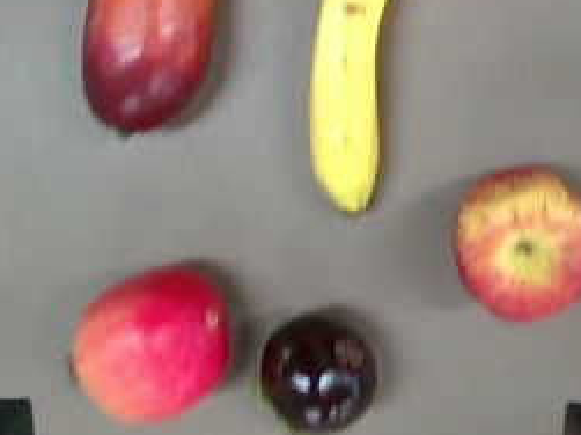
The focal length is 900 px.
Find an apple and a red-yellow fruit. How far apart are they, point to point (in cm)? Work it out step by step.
Apple: at (149, 355), depth ≈ 44.0 cm
Red-yellow fruit: at (149, 17), depth ≈ 44.4 cm
Gap in the image plane ≈ 16.6 cm
Depth gap = 44.4 - 44.0 = 0.4 cm
Total distance = sqrt(gap in the image plane^2 + depth gap^2) = sqrt(16.6^2 + 0.4^2) = 16.6 cm
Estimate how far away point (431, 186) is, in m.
0.486
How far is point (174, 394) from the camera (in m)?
0.447
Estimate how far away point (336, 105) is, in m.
0.450
